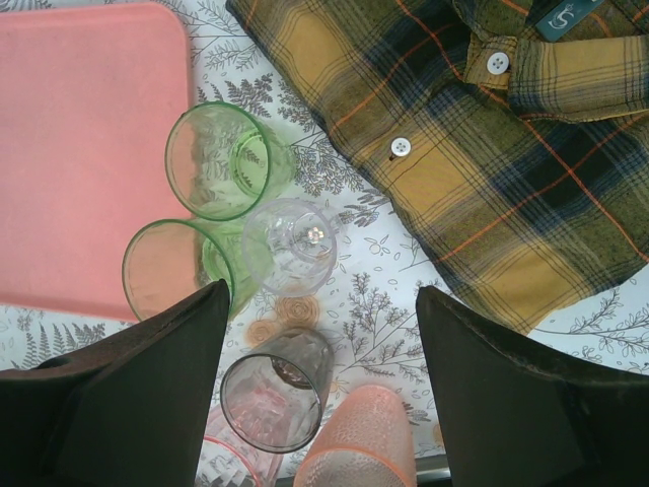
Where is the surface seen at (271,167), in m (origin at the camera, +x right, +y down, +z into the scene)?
(-0.033, -0.044, 0.239)

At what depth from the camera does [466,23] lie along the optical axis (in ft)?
0.76

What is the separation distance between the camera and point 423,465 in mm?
331

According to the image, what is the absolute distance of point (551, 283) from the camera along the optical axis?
25.6 centimetres

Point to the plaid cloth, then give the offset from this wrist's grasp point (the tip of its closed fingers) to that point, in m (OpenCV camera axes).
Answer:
[487,152], offset (0.101, -0.074, 0.097)

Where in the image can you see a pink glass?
(355, 436)

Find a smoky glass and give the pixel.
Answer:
[276, 401]

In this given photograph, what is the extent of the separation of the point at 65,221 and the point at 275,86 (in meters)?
0.24

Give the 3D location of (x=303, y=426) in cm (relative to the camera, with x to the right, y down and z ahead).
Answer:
(-1.6, 13.3, 28.6)

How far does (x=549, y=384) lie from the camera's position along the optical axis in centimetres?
6.2

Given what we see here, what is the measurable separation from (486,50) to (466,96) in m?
0.03

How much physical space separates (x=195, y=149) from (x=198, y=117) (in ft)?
0.10

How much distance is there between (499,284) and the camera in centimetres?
26.5

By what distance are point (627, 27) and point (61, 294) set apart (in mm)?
501

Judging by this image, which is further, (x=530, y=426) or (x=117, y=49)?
(x=117, y=49)

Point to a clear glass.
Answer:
(289, 247)

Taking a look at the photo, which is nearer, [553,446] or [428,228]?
[553,446]

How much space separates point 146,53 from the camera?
327 millimetres

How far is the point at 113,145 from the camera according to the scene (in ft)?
1.15

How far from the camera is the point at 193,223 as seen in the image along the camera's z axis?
0.25m

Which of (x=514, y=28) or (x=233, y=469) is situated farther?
(x=233, y=469)
